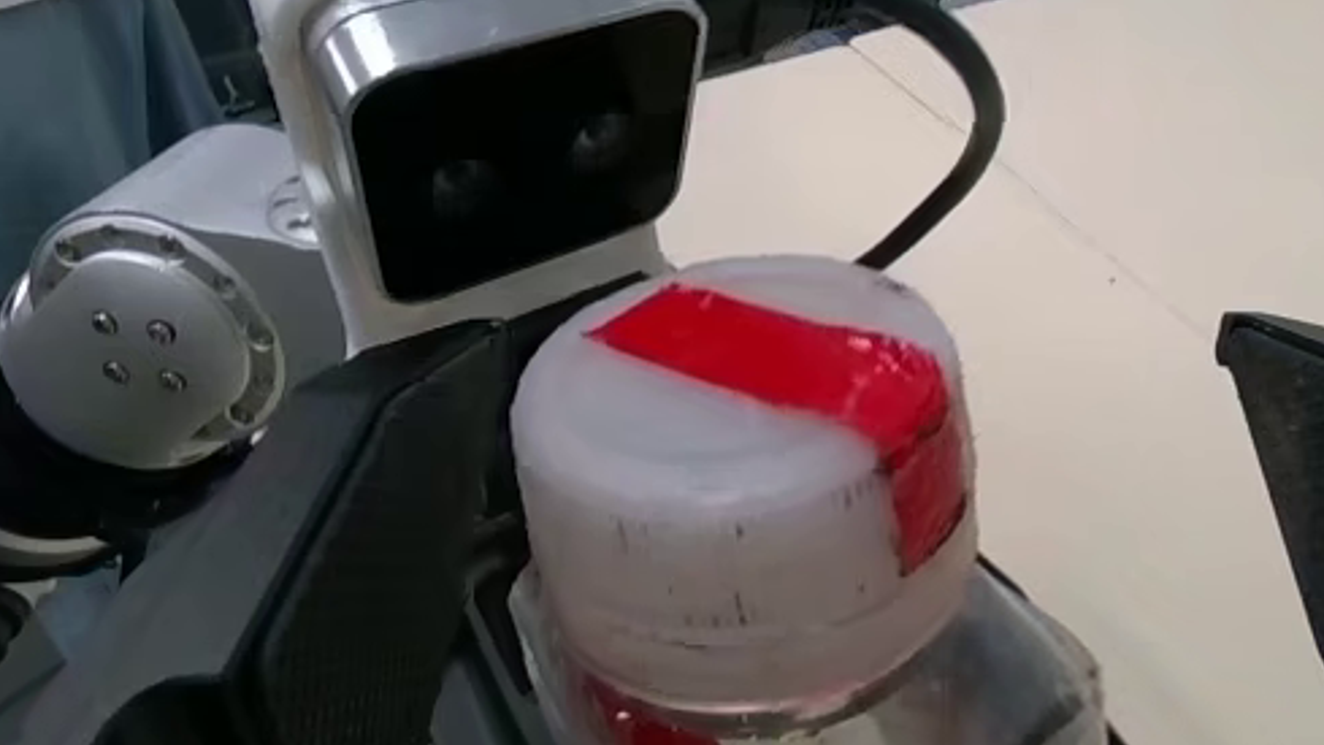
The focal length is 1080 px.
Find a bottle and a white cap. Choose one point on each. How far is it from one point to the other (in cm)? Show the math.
Bottle: at (805, 705), depth ≈ 7.7 cm
White cap: at (745, 429), depth ≈ 7.5 cm
Gap across the image ≈ 2.1 cm
Depth gap = 7.7 − 7.5 = 0.2 cm
Distance = √(gap across the image² + depth gap²) = √(2.1² + 0.2²) = 2.1 cm
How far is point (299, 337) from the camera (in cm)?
20.1
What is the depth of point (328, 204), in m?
0.119
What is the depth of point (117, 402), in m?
0.205
